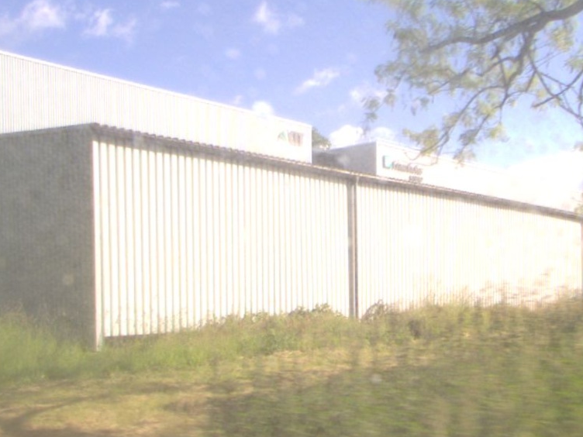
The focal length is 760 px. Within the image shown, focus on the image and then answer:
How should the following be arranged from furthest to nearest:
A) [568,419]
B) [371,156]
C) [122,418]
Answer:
[371,156] > [122,418] > [568,419]

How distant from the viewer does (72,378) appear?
437 inches

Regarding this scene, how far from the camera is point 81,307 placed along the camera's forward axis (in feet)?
49.4

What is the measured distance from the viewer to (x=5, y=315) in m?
14.0

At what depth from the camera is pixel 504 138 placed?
10.4 m

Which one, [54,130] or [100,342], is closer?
[100,342]

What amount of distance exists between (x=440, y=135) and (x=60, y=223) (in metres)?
7.72

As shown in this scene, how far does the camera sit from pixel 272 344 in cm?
1456

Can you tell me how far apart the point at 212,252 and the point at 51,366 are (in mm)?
5600

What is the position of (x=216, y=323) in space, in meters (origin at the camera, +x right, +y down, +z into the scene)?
(-1.58, 2.17, 16.33)

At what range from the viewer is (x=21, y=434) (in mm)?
7420

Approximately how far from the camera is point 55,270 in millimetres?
15747

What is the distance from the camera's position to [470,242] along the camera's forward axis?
24468 mm

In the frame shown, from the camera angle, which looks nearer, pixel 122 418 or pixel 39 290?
pixel 122 418

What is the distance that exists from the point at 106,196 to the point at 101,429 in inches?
312

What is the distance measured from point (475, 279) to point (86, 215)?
1389 cm

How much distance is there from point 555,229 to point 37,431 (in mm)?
25048

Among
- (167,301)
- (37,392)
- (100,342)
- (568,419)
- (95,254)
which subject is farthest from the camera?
(167,301)

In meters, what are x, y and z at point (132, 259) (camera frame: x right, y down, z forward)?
(-3.10, 0.82, 15.28)

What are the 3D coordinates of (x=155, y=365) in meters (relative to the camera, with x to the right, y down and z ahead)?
(-2.24, 2.36, 12.68)

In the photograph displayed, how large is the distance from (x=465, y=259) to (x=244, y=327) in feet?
36.6

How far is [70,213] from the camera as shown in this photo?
15480mm

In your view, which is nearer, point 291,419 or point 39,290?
point 291,419
